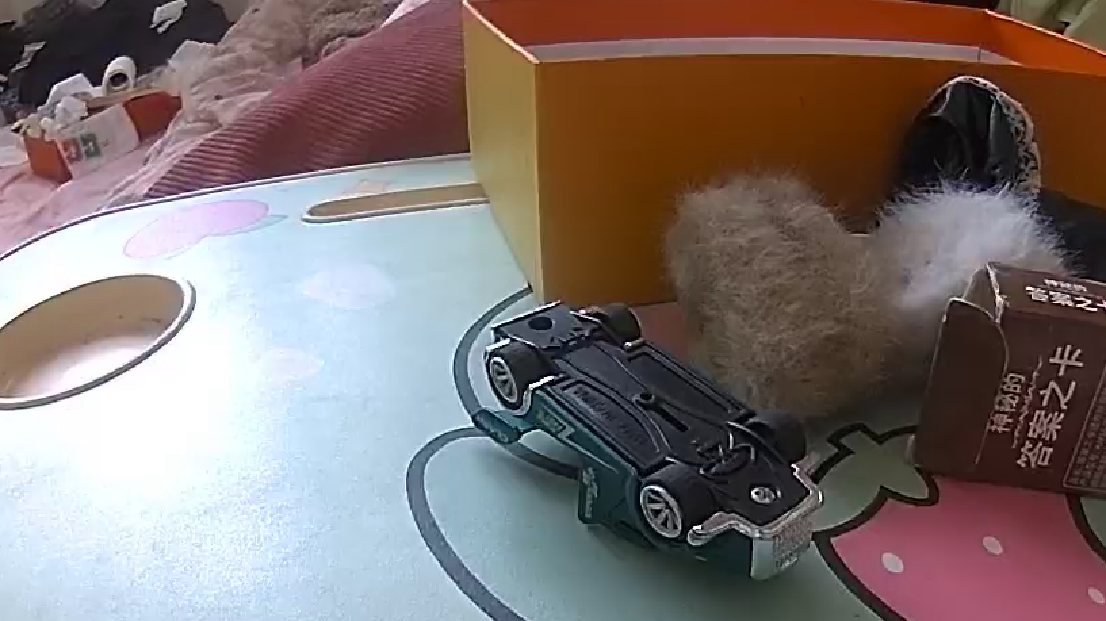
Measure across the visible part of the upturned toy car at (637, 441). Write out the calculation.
True span ≈ 3.4 cm
Endpoints: (582, 522), (689, 367)
Apparent span = √((689 − 582)² + (522 − 367)²) = 188 px
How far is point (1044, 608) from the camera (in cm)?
13.3
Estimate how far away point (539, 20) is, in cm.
28.6
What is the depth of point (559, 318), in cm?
16.0
